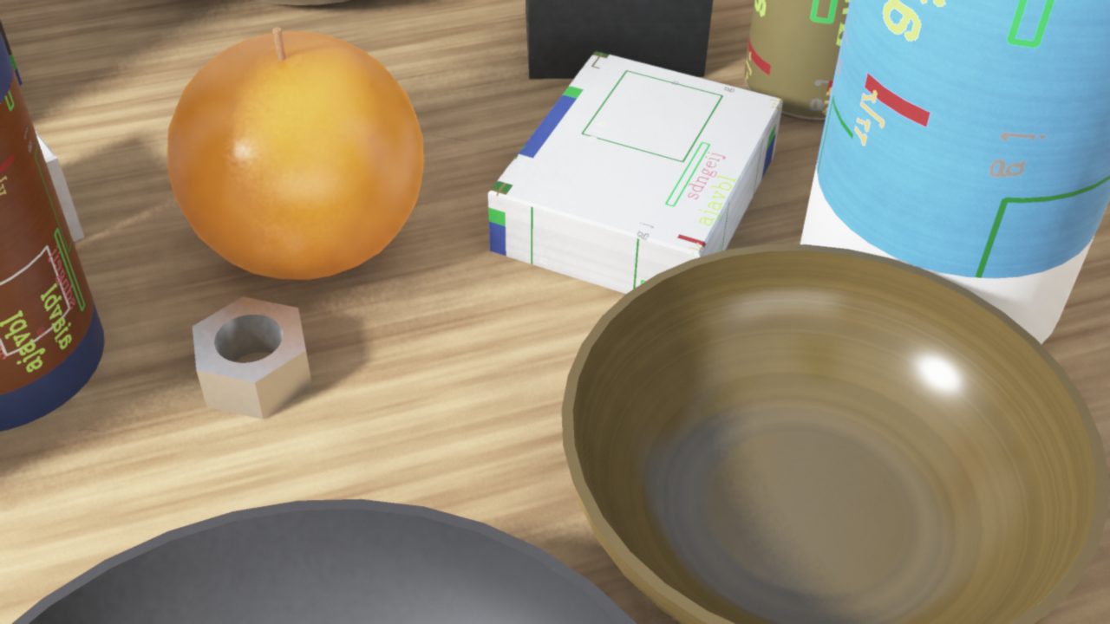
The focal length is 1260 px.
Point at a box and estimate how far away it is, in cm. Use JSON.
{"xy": [633, 173], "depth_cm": 42.1}
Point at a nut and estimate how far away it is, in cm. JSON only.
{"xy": [245, 338], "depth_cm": 39.3}
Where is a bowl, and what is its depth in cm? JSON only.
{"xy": [831, 445], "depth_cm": 37.0}
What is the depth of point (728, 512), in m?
0.352
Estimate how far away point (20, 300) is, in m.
0.350
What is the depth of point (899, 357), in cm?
37.6
